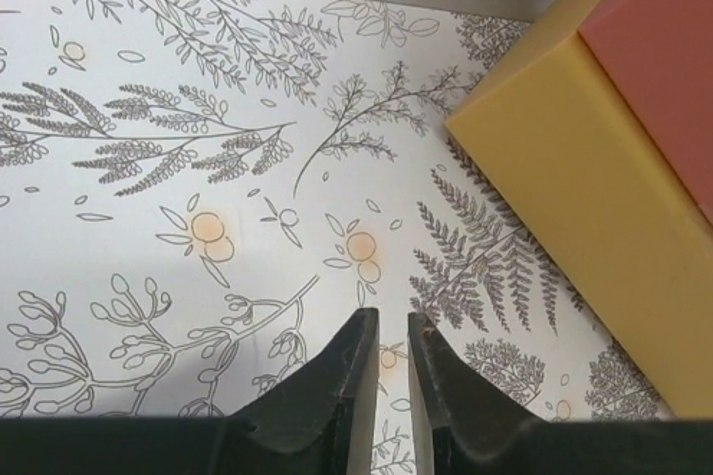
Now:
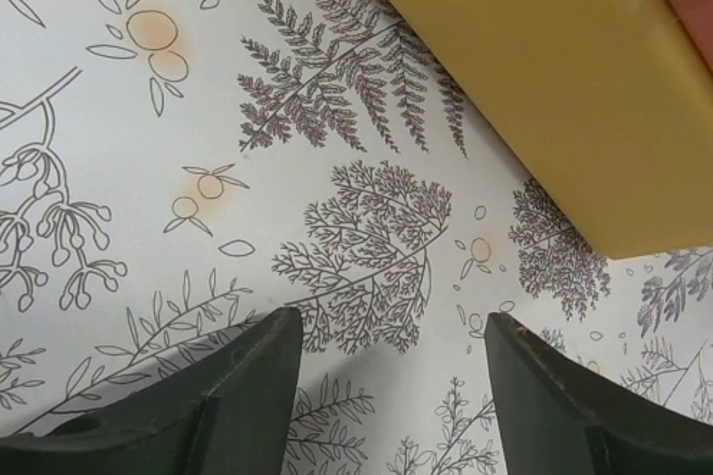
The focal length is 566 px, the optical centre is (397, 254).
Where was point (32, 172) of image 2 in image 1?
[288, 348]
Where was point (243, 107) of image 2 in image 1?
[411, 300]
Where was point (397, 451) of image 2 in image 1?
out of view
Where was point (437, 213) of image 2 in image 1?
[534, 380]
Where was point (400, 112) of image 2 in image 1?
[512, 301]
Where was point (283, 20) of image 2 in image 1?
[440, 234]
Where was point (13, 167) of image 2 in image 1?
[278, 345]
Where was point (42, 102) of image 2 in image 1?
[296, 300]
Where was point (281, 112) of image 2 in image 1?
[434, 303]
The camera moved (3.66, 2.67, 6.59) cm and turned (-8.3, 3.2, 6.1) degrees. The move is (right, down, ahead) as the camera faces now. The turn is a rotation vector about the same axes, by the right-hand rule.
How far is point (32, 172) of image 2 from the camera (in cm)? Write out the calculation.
Same point in image 1: (288, 348)
Lens distortion: small
Corrected for the turn = (288, 348) rotated by (8.3, -3.2, -6.1) degrees = (263, 279)
Shift in x = 263 - 32 = 231 px
Pixels from centre = 263 - 397 = -134 px
Depth = (focal length * move right - pixels from centre * move ahead) / shift = (566 * 3.66 - (-134) * 6.59) / 231 = (2071.56 - (-883.06)) / 231 = 2954.62 / 231 = 12.8 cm
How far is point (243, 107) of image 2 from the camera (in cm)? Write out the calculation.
Same point in image 1: (411, 300)
Lens distortion: small
Corrected for the turn = (411, 300) rotated by (8.3, -3.2, -6.1) degrees = (380, 218)
Shift in x = 380 - 243 = 137 px
Pixels from centre = 380 - 397 = -17 px
Depth = (focal length * move right - pixels from centre * move ahead) / shift = (566 * 3.66 - (-17) * 6.59) / 137 = (2071.56 - (-112.03)) / 137 = 2183.59 / 137 = 15.9 cm
